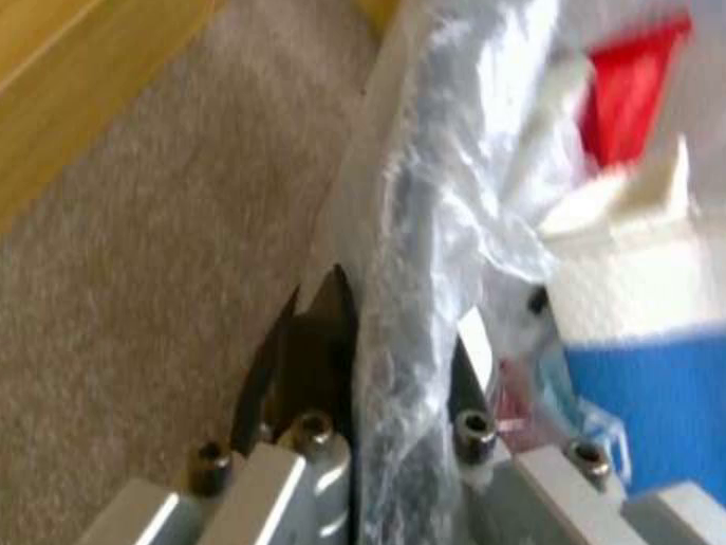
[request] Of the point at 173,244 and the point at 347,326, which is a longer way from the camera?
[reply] The point at 173,244.
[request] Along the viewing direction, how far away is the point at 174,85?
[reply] 34.5 cm.
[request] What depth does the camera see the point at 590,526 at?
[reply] 7.6 cm.
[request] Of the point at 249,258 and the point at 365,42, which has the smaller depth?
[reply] The point at 249,258.
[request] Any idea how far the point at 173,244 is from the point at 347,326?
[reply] 23.3 cm.
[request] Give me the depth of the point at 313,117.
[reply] 38.2 cm.
